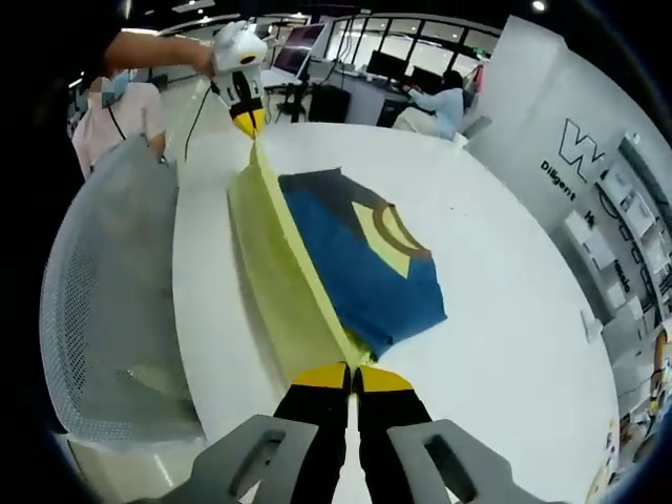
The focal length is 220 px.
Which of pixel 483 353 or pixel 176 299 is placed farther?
pixel 483 353

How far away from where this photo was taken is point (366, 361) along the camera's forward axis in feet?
0.795

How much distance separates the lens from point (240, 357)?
0.209 m

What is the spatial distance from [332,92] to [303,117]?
62.2 centimetres

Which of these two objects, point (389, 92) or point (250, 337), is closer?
point (250, 337)

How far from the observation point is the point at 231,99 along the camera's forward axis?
0.234 metres

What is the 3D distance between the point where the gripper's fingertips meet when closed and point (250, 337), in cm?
16.1

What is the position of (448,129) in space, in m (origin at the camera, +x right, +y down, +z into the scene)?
(0.942, -1.249, 1.673)

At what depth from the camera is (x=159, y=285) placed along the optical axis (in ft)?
0.696

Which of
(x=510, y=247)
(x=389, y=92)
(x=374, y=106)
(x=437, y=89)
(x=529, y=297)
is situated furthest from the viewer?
(x=374, y=106)

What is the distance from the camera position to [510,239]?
0.516m

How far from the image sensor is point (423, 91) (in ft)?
5.384

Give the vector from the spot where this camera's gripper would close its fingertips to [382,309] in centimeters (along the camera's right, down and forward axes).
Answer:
(3.2, 0.5, 15.3)

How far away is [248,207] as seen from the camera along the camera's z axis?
0.278 meters

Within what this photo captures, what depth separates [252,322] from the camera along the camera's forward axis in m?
0.237

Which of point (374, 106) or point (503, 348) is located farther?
point (374, 106)

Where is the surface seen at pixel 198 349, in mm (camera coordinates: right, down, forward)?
(-171, 100, 198)

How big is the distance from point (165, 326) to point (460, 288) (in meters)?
0.448

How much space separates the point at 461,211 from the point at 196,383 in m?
0.621

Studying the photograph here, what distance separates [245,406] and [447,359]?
0.864ft

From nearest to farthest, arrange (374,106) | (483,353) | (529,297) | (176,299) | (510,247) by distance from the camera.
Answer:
(176,299)
(483,353)
(529,297)
(510,247)
(374,106)

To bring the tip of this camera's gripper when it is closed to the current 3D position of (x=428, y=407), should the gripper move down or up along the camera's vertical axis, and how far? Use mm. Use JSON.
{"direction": "down", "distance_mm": 128}

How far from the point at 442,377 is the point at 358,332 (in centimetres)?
13.5

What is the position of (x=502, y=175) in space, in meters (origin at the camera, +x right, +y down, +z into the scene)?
(1.759, -0.989, 1.964)

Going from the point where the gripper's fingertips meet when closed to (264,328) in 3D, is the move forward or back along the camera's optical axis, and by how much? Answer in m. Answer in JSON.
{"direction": "forward", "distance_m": 0.110}

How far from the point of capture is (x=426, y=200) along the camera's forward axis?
0.488 meters

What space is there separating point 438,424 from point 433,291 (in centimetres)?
29.1
